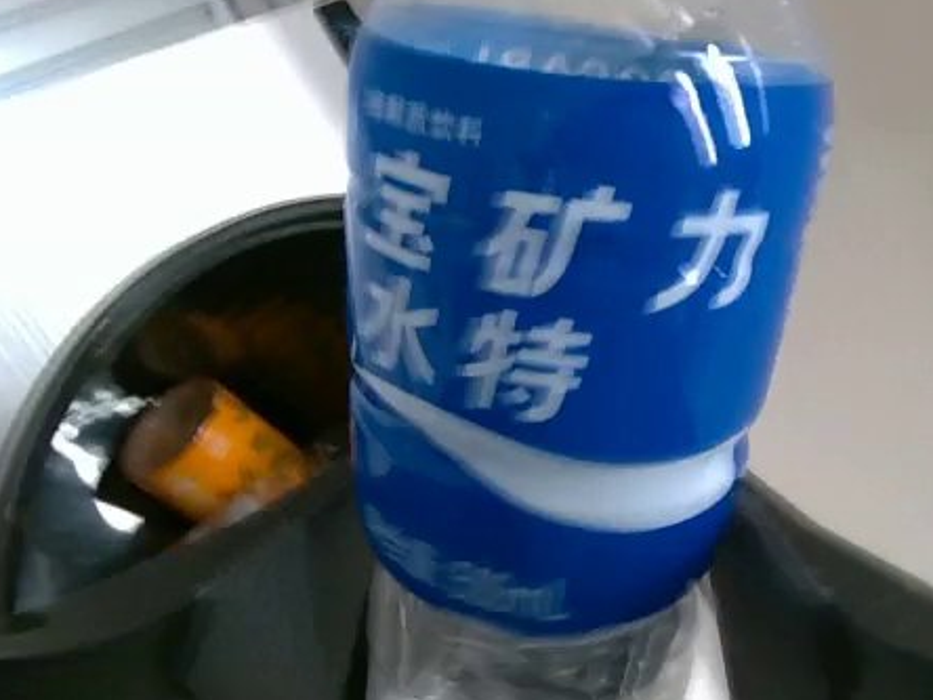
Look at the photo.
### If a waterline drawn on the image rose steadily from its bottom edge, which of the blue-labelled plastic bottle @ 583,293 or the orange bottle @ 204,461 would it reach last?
The blue-labelled plastic bottle

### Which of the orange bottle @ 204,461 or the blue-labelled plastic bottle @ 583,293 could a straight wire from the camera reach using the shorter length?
The blue-labelled plastic bottle

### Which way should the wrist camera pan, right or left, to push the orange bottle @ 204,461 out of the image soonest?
Right

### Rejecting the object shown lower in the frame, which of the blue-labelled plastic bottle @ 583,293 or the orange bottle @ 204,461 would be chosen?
The blue-labelled plastic bottle

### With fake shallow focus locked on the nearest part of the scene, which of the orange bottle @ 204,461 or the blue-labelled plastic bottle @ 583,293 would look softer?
The orange bottle

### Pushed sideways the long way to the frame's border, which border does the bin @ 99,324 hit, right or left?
Right

